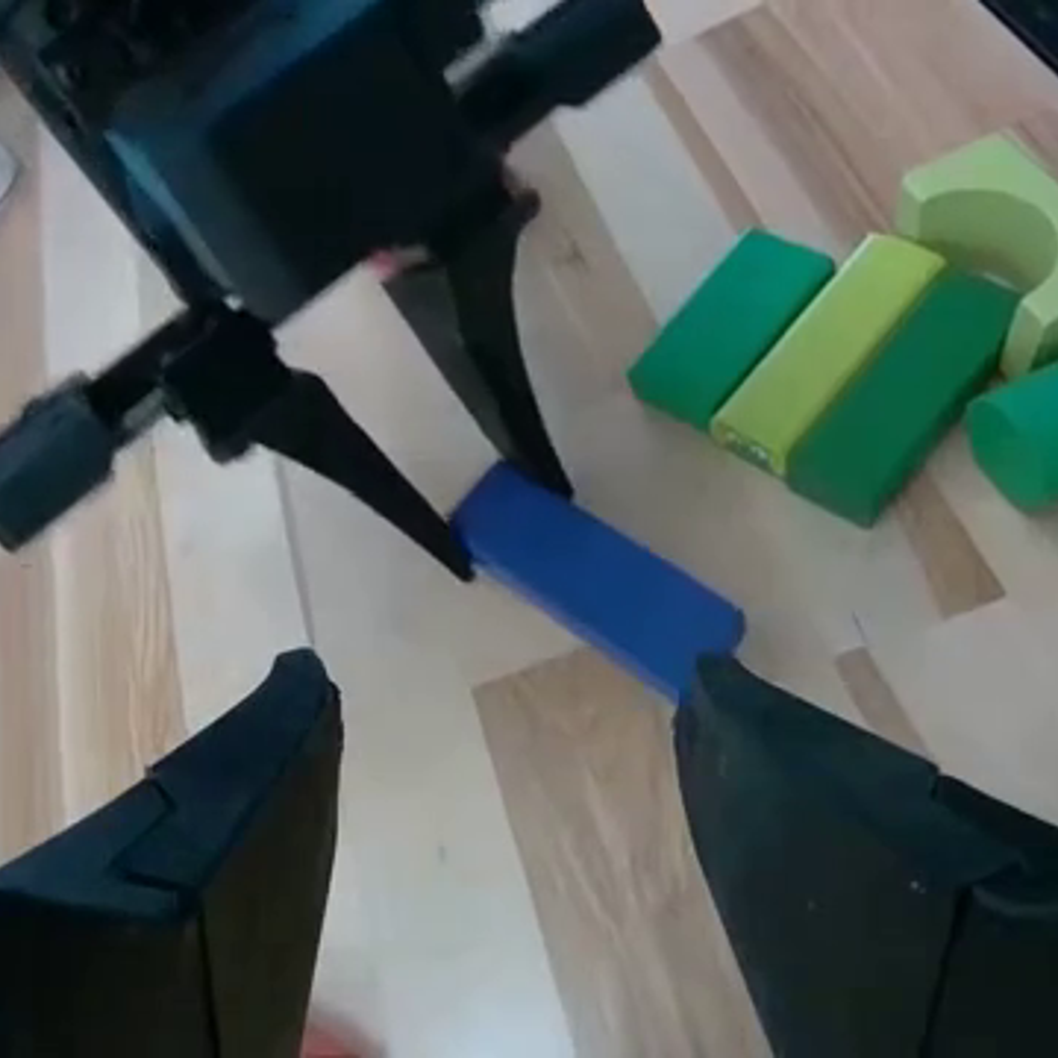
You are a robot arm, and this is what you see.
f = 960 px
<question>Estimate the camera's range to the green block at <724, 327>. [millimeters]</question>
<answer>274</answer>
